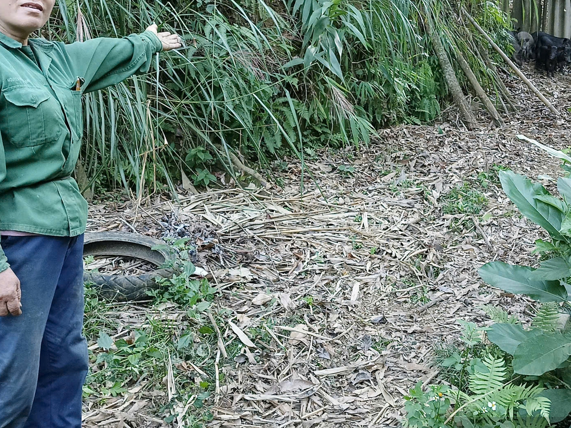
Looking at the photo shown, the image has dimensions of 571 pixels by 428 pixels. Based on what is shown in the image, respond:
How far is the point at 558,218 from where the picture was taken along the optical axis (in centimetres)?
199

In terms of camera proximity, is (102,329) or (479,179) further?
(479,179)

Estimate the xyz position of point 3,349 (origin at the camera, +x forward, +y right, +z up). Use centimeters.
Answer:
(163, -67, -32)

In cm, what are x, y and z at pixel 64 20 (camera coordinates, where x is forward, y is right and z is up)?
(339, -117, 102)

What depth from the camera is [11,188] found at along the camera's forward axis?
5.36 ft

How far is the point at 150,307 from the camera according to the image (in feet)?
9.43

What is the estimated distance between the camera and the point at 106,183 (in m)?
3.78

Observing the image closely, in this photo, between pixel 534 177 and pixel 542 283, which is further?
pixel 534 177

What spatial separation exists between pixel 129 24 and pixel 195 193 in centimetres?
107

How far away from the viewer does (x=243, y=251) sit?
329 centimetres

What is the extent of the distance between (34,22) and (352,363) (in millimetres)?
1772

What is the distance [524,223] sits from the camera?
3.73 meters

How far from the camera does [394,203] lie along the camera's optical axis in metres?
3.97

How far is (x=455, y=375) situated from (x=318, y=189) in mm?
1859

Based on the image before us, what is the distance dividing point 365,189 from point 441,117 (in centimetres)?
194

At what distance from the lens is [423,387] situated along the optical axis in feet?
8.02

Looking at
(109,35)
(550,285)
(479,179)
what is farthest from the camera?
(479,179)

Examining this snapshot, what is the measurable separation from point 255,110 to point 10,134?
272 cm

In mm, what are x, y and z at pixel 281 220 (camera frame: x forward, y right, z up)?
(3648, -21, -31)

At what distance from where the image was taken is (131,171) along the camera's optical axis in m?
3.71

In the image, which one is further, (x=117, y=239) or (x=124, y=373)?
(x=117, y=239)

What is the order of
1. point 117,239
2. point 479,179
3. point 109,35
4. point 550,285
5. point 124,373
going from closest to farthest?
point 550,285 → point 124,373 → point 117,239 → point 109,35 → point 479,179

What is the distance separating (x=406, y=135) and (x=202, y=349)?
3064mm
